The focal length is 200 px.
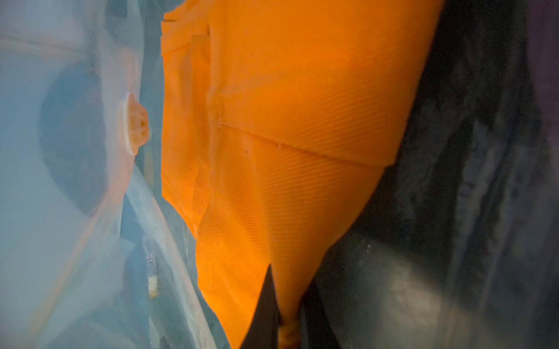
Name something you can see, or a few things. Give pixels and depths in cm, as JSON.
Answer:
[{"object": "orange trousers", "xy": [287, 120], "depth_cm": 7.8}]

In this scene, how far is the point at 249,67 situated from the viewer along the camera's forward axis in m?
0.097

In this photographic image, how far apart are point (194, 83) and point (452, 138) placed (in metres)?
0.168

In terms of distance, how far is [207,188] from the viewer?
166mm

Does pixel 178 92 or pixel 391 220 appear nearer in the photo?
pixel 391 220

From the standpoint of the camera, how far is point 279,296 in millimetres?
73

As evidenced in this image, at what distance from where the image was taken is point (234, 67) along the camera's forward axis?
10.8cm

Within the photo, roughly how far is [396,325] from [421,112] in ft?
0.309

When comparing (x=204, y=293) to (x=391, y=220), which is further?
(x=204, y=293)

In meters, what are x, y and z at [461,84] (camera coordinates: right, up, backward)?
(0.065, 0.028, -0.070)

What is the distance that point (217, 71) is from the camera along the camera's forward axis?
125 millimetres

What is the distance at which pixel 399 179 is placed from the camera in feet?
0.289

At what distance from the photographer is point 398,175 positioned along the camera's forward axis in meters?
0.088

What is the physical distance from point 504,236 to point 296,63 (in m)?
0.091

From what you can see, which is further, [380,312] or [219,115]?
[219,115]

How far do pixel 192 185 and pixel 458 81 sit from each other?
0.623 ft

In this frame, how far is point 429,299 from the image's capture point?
0.085 metres

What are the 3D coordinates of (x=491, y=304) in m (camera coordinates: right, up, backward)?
(0.076, -0.046, -0.070)
